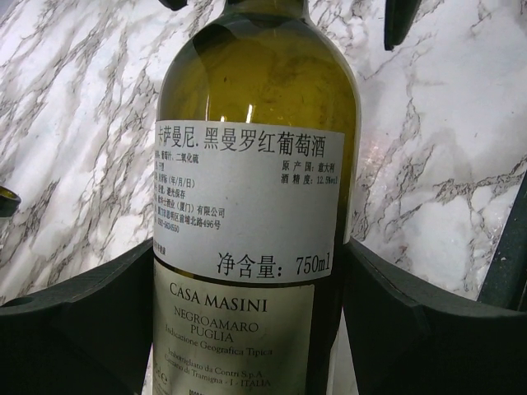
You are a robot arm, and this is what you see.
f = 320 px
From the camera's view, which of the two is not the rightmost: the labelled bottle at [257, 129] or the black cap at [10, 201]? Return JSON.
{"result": "the black cap"}
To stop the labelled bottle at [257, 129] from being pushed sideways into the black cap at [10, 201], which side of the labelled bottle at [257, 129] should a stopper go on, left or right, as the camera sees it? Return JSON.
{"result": "left"}
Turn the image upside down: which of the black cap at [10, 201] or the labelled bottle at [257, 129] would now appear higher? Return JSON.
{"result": "the black cap"}
